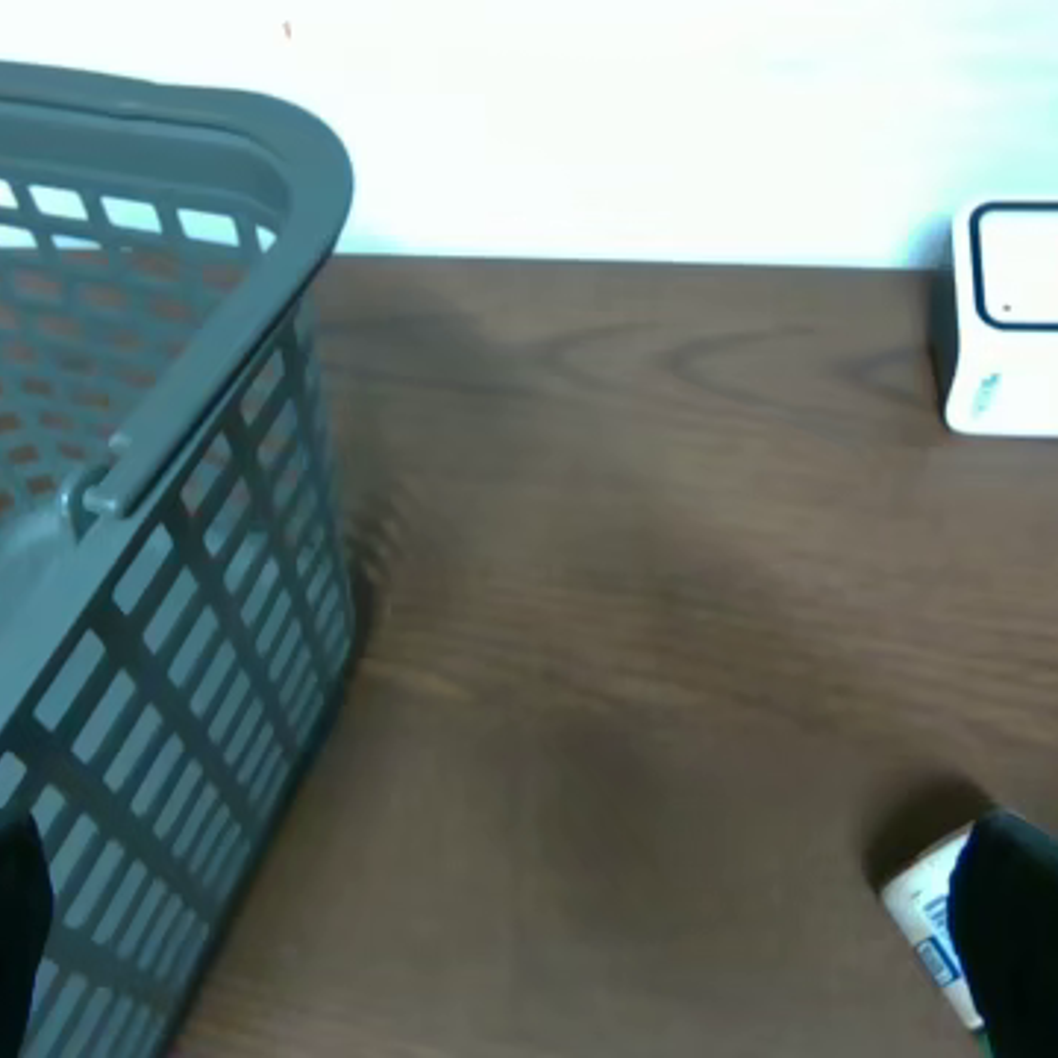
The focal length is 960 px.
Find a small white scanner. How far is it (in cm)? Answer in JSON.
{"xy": [1030, 312], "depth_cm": 52.1}
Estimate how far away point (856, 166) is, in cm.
59.7
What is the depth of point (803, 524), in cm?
53.4
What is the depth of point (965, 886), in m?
0.096
